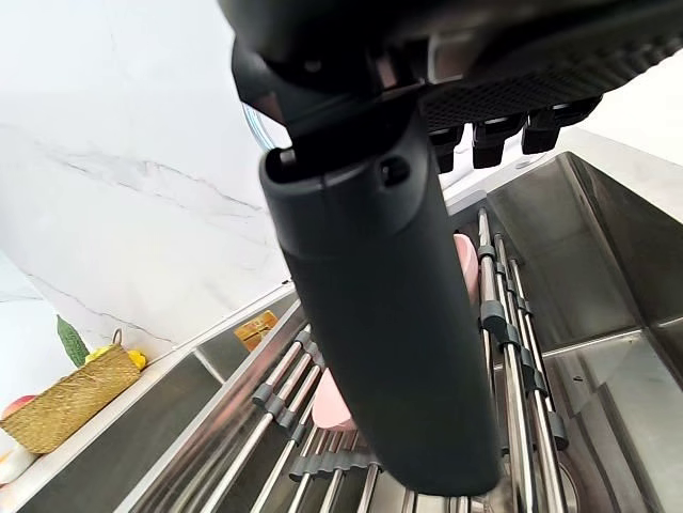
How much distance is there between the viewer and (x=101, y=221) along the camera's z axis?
600 mm

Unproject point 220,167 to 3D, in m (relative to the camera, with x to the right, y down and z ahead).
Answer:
(-0.210, -0.152, 0.526)

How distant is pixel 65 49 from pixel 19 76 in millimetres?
112

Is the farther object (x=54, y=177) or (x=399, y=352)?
(x=54, y=177)

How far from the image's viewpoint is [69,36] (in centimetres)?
47.5

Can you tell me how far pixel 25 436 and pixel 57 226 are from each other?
1.222 ft

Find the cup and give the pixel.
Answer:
(464,268)

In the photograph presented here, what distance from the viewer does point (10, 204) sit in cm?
61.3

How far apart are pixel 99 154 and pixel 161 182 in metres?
0.12

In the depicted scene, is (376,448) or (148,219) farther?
(148,219)

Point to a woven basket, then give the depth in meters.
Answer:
(64, 410), 0.532 meters

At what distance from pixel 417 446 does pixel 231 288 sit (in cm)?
59.2

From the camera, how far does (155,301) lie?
25.83 inches

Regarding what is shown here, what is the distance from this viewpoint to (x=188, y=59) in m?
0.47

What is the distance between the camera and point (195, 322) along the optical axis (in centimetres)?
66.1

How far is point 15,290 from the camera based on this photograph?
699mm

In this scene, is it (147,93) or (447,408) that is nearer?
(447,408)

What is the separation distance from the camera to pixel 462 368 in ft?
0.21

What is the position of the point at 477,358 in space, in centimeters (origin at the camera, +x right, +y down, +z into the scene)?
(2.7, 2.0, 6.7)
